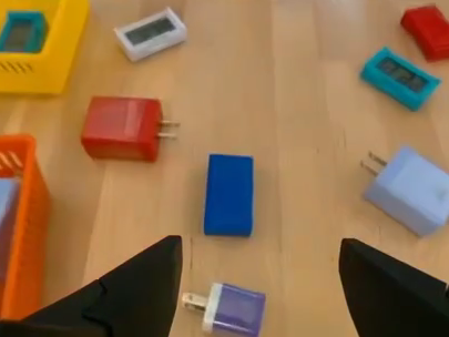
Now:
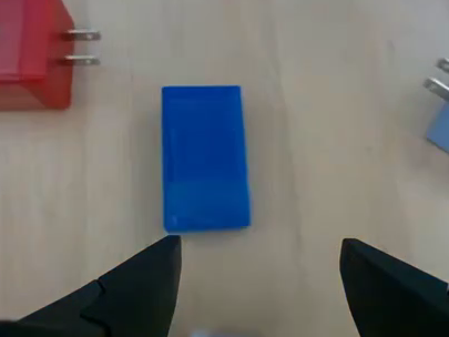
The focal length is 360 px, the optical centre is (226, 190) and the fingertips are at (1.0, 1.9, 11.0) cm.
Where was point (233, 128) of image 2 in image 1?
[246, 178]
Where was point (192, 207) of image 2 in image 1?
[219, 222]
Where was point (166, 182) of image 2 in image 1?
[207, 206]
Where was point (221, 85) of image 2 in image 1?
[242, 156]
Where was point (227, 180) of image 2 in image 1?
[240, 208]
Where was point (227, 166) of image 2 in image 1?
[241, 200]
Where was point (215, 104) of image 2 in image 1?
[238, 166]
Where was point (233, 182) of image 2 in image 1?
[243, 210]
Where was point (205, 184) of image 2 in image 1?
[228, 208]
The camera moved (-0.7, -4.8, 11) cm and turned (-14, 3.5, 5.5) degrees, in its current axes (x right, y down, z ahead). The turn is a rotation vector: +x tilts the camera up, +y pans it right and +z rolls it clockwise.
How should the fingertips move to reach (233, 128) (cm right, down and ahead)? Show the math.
Match in image 1: (246, 178)
Lens distortion: small
Corrected for the turn = (246, 178) rotated by (14, -3.5, -5.5) degrees = (219, 87)
Disparity in y = 87 − 128 = -41 px
Pixels from centre = 87 − 190 = -103 px
Depth = (focal length × move down − pixels from centre × move ahead) / disparity = (360 × (-4.8) − (-103) × 11) / (-41) = (-1728 − (-1133)) / (-41) = -595 / (-41) = 14.5 cm
Right of the camera = (x − centre x) × depth / focal length = (233 − 226) × 14.5 / 360 = 0.3 cm
Down from the camera = (y − centre y) × depth / focal length = (128 − 190) × 14.5 / 360 = -2.5 cm
Offset = (right, down, depth) − fingertips = (0.3, -2.5, 14.5) − (1.0, 1.9, 11.0) = (-0.7, -4.4, 3.5) cm
Would closing now pinch that exact spot? no
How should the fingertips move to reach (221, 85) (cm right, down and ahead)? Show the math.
Match in image 1: (242, 156)
Lens distortion: small
Corrected for the turn = (242, 156) rotated by (14, -3.5, -5.5) degrees = (212, 63)
Disparity in y = 63 − 85 = -22 px
Pixels from centre = 63 − 190 = -127 px
Depth = (focal length × move down − pixels from centre × move ahead) / disparity = (360 × (-4.8) − (-127) × 11) / (-22) = (-1728 − (-1397)) / (-22) = -331 / (-22) = 15.0 cm
Right of the camera = (x − centre x) × depth / focal length = (221 − 226) × 15.0 / 360 = -0.2 cm
Down from the camera = (y − centre y) × depth / focal length = (85 − 190) × 15.0 / 360 = -4.4 cm
Offset = (right, down, depth) − fingertips = (-0.2, -4.4, 15.0) − (1.0, 1.9, 11.0) = (-1.2, -6.3, 4.0) cm
Would closing now pinch that exact spot? no
